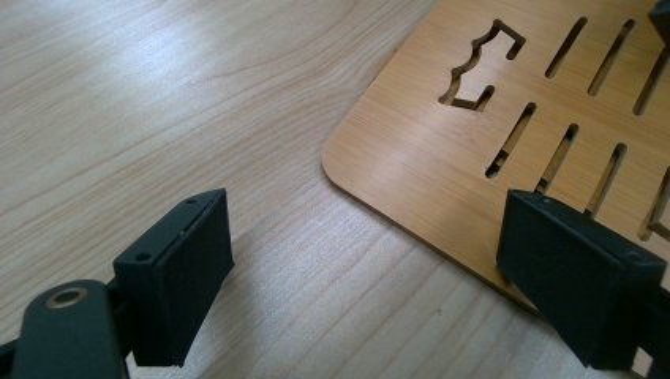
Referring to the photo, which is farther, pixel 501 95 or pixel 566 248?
pixel 501 95

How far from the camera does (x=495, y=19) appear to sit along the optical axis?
0.448ft

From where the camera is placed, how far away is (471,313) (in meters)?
0.100

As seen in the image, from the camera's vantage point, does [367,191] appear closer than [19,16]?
Yes

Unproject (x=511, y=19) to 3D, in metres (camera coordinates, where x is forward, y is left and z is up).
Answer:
(0.135, -0.070, 0.068)

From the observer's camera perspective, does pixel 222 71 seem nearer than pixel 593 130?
No

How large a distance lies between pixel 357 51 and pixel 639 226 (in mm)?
117

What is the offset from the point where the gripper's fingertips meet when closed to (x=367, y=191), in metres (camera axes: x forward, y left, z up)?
(0.001, -0.001, 0.007)

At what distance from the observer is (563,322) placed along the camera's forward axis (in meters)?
0.069

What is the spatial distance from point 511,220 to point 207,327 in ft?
0.283

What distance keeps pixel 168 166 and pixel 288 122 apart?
0.046 m

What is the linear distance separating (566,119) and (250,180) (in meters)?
0.109

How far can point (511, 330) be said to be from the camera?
0.097 metres

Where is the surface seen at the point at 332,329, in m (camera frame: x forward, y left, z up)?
(0.097, 0.001, -0.040)

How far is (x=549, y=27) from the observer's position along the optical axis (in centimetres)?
13.2

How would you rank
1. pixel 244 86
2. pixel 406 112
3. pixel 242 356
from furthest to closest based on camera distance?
pixel 244 86 → pixel 406 112 → pixel 242 356

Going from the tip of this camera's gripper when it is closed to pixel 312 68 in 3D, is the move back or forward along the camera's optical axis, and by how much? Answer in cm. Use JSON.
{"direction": "forward", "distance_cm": 3.1}

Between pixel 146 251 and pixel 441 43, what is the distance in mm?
120

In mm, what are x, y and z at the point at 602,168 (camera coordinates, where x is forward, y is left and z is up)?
(108, -85, 7)

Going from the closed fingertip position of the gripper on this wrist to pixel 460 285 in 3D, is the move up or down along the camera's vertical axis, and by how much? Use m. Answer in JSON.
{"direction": "down", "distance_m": 0.021}

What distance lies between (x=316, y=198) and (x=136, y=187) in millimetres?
62

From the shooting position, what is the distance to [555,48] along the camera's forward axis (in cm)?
12.9

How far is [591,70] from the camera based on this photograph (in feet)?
0.406

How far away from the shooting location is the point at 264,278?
0.103m

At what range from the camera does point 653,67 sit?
0.123 m

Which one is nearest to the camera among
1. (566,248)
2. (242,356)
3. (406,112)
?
(566,248)

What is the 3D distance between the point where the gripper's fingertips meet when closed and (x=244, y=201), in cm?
4.0
